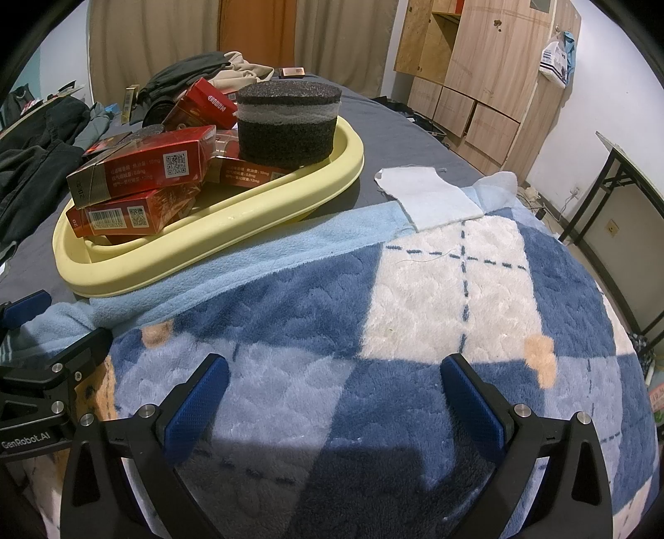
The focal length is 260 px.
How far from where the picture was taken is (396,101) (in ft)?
5.700

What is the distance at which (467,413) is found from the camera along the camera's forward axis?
70 millimetres

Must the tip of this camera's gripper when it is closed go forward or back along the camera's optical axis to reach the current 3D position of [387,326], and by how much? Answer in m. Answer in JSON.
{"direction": "back", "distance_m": 0.027}

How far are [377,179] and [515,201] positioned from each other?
127mm

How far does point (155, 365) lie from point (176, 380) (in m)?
0.014

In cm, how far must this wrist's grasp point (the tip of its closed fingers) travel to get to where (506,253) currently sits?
11.7

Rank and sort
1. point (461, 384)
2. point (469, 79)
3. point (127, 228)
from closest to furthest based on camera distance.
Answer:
point (461, 384) < point (127, 228) < point (469, 79)

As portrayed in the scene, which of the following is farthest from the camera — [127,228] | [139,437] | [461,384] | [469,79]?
[469,79]

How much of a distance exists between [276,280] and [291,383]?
1.80 inches

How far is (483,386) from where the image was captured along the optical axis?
69mm

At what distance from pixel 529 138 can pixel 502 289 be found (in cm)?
173.6

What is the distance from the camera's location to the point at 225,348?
0.302 feet

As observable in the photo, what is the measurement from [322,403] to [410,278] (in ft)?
0.227

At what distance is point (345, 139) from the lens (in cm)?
16.3

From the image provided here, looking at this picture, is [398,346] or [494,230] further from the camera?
[494,230]

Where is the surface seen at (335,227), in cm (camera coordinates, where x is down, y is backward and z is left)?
(-2.9, -13.6, -0.1)

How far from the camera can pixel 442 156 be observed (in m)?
0.218

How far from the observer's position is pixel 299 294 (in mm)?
108

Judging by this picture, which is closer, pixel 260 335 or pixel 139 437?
pixel 139 437

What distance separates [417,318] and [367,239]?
0.051 m

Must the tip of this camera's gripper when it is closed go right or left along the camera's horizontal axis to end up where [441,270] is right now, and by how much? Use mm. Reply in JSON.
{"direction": "right", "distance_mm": 53}

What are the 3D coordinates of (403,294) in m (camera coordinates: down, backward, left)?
(0.006, -0.112, -0.031)

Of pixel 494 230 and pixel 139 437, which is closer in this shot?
pixel 139 437

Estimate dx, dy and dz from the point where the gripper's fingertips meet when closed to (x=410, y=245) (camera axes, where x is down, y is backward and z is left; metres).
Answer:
(-0.056, -0.004, -0.040)

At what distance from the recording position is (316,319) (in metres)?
0.102

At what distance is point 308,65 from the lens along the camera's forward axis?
1.259 meters

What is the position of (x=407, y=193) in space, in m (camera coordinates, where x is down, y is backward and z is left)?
(-0.059, -0.164, -0.050)
